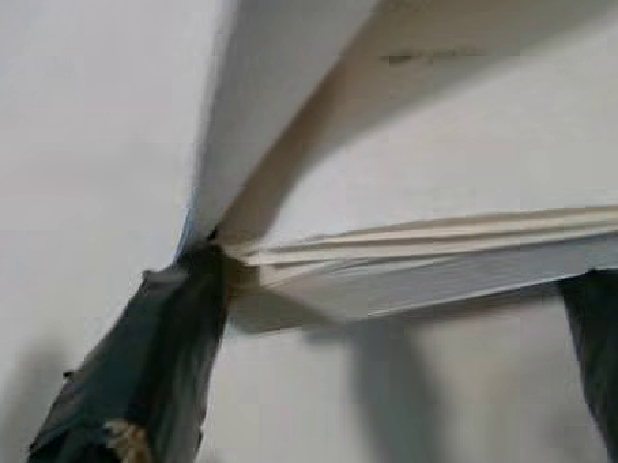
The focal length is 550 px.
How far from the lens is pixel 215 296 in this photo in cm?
9.1

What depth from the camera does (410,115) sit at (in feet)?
0.34

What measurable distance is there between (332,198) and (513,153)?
0.03 metres

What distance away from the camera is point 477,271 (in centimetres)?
9.4

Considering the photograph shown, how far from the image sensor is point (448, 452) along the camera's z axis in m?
0.11

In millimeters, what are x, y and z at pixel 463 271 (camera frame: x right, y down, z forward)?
(27, 7, 95)

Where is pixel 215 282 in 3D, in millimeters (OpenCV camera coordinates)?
(-15, 8, 92)

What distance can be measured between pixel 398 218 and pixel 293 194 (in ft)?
0.07

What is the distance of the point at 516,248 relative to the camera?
3.53 inches

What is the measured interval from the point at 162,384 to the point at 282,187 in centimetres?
4.4

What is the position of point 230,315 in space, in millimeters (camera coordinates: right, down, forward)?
(-14, 15, 106)

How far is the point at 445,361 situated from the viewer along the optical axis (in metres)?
0.12

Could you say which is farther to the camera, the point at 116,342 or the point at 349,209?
the point at 349,209

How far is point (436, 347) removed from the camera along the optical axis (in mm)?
120

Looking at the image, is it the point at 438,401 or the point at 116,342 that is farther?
the point at 438,401

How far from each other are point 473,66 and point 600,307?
0.05 meters

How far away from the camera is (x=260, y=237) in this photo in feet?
0.34

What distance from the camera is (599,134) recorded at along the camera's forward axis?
3.32 inches

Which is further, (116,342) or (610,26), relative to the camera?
(610,26)
